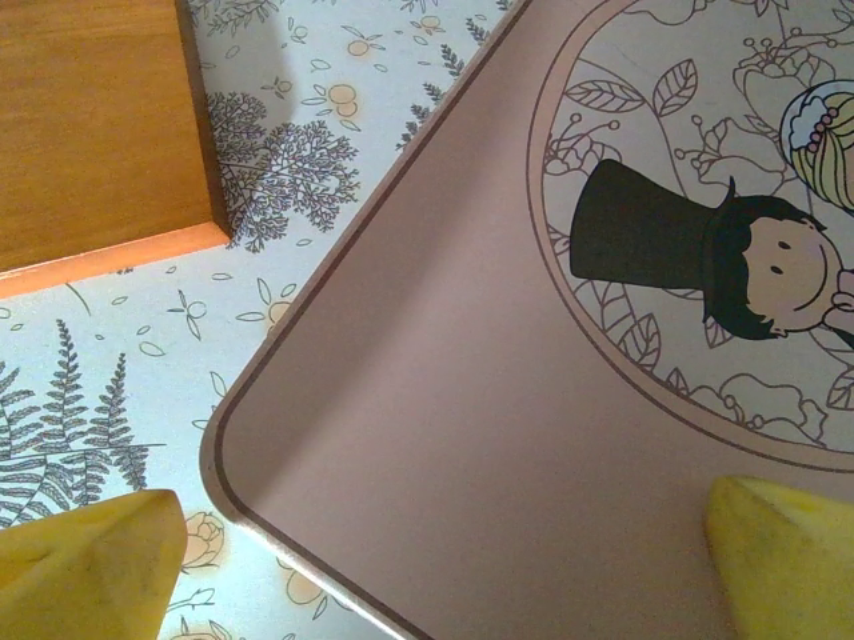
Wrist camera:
1. Please check if the fingers are aligned to the black top hat at (653,242) within 30 mm. Yes or no?
No
2. How far ahead along the tool axis is the pink box at (441,440) from the TCP? Answer in mm. Reply in plain English.
The pink box at (441,440): 7 mm.
3. Give me the depth of the wooden block at (94,120). Answer in mm. Reply in plain English.
Somewhere near 193 mm.
